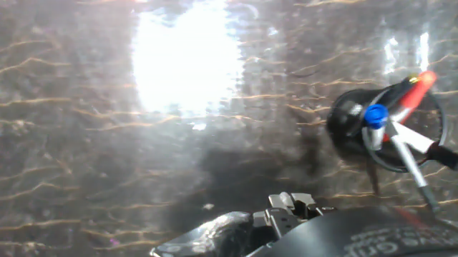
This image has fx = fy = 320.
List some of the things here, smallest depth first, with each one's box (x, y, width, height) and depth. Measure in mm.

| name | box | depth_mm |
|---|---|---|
| blue capped marker | [364, 104, 25, 47] | 288 |
| red marker | [390, 71, 47, 53] | 319 |

